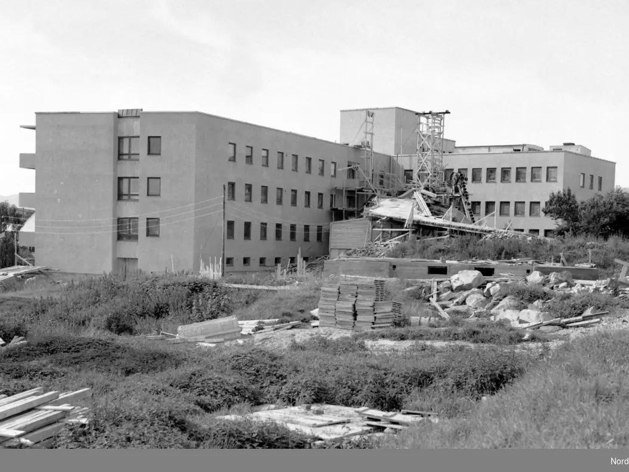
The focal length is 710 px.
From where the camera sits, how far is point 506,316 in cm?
2500

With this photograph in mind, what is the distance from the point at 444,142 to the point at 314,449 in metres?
63.7

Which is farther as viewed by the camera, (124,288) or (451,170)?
(451,170)

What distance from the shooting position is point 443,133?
194 ft

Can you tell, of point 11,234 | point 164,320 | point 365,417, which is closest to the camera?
point 365,417

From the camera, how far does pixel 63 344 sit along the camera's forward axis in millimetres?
20586

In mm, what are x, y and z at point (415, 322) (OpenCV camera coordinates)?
(3561, 3036, 25078)

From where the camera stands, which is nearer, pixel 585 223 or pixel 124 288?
pixel 124 288

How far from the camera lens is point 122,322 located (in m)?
30.9

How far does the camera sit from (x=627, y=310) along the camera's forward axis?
937 inches

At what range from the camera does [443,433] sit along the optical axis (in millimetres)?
10389

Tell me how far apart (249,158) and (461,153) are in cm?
2388

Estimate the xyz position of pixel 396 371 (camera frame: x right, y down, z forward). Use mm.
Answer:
(1781, 2950, 15571)

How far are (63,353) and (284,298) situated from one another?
1273 cm

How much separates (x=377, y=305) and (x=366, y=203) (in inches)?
1400

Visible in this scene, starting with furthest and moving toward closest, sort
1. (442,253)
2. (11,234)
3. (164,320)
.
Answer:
(11,234), (442,253), (164,320)

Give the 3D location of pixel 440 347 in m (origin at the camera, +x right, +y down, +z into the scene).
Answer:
(3.52, 3.11, 19.89)

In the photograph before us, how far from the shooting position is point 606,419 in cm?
942

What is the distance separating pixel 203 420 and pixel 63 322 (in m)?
20.5

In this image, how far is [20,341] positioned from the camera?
22.6 m

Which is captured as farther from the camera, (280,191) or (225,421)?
(280,191)

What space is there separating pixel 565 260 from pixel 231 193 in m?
23.2

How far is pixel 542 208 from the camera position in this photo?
60.6 m
